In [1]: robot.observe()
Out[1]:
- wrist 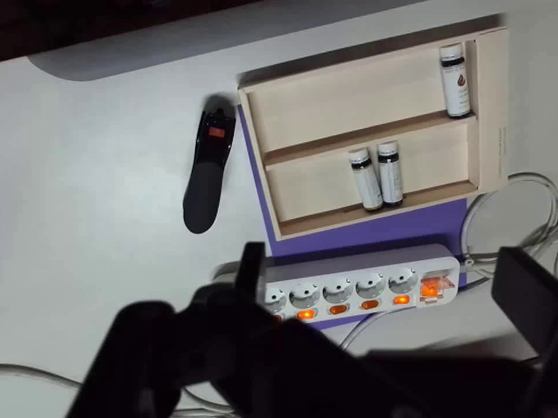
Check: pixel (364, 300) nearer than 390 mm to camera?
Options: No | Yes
No
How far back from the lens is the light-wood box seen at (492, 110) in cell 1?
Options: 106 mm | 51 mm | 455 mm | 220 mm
455 mm
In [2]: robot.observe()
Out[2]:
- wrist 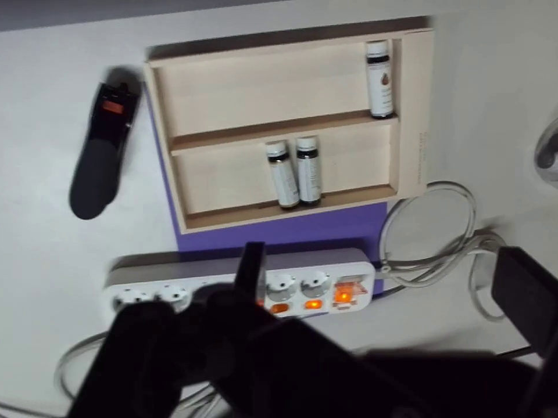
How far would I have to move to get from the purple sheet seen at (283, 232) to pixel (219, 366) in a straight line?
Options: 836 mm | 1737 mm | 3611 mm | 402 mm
402 mm
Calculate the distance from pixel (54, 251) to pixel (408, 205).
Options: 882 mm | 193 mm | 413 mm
413 mm
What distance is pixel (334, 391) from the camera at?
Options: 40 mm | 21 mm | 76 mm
76 mm
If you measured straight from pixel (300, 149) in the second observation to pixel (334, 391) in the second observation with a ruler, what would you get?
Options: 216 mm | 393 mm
393 mm
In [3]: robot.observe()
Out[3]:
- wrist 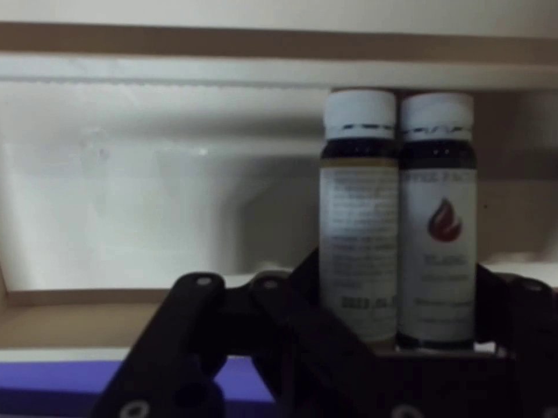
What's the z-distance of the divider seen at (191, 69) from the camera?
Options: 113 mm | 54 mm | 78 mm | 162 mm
113 mm
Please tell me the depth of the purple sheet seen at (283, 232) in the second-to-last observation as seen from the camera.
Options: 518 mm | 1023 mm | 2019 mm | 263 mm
518 mm
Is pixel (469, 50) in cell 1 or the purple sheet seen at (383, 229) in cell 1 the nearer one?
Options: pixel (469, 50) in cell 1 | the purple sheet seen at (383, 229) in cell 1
pixel (469, 50) in cell 1
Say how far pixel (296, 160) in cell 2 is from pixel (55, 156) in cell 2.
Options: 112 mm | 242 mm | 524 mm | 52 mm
242 mm
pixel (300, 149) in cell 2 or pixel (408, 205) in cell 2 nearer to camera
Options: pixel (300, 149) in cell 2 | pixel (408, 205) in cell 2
pixel (300, 149) in cell 2
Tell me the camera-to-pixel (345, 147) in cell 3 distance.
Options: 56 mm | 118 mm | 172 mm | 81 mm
118 mm
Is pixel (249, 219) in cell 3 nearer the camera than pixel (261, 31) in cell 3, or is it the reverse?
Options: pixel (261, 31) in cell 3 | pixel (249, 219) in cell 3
pixel (261, 31) in cell 3
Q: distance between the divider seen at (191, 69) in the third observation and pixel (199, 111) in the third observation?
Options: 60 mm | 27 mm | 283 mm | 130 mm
27 mm
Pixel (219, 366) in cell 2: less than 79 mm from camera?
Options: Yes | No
No
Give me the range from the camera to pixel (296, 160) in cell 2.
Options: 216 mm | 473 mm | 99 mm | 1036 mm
473 mm
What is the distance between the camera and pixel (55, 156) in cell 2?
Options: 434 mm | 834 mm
434 mm
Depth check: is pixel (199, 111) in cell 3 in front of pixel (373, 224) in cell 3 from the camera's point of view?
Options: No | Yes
No
